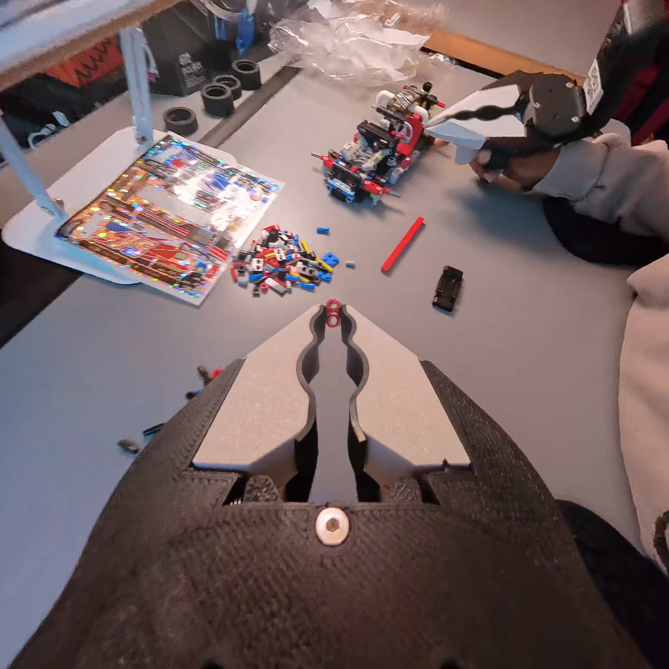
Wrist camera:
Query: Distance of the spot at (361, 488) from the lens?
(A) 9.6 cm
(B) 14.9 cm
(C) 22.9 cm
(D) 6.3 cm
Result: (C) 22.9 cm
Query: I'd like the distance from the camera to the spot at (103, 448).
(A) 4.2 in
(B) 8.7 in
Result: (B) 8.7 in
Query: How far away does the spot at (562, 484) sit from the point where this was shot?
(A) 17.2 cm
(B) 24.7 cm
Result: (B) 24.7 cm
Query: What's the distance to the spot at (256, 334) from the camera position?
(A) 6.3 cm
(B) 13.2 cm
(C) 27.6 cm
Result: (C) 27.6 cm
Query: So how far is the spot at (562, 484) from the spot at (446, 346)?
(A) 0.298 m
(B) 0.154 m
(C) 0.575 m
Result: (B) 0.154 m
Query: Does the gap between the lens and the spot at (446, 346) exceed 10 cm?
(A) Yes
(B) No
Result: (A) Yes
